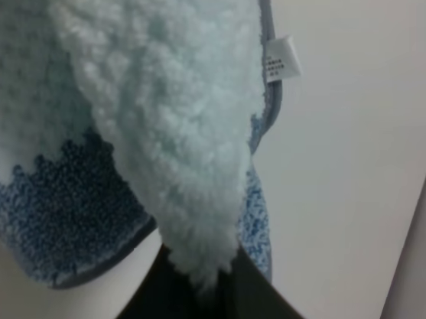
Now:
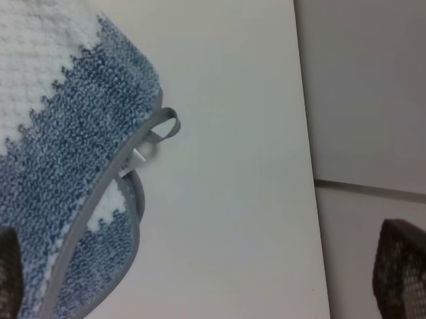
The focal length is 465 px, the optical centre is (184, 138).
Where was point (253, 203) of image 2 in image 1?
[368, 158]
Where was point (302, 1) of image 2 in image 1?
out of view
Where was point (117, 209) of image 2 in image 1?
[255, 114]
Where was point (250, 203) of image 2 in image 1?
[365, 157]
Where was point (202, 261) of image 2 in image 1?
[299, 195]
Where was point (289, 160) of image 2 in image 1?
[419, 129]
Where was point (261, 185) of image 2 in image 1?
[383, 144]
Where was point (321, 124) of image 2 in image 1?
out of view
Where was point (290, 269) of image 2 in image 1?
[372, 236]
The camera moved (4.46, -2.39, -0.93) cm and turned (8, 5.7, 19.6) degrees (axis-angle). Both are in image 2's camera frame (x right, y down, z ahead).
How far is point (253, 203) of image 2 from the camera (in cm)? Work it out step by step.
Match in image 1: (368, 158)
Lens distortion: small
Without the rotation = (368, 158) rotated by (-8, -5.7, -19.6) degrees = (325, 167)
Disparity in x = 325 - 253 = 72 px
Pixels from centre = 325 - 184 = 141 px
Depth = (focal length · move right - pixels from centre · move ahead) / disparity = (465 · 4.46 - 141 · (-0.93)) / 72 = (2073.9 - (-131.13)) / 72 = 2205.03 / 72 = 30.6 cm
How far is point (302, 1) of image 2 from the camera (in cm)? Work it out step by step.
Match in image 1: out of view, so can't triangulate
Depth ≈ 32.0 cm
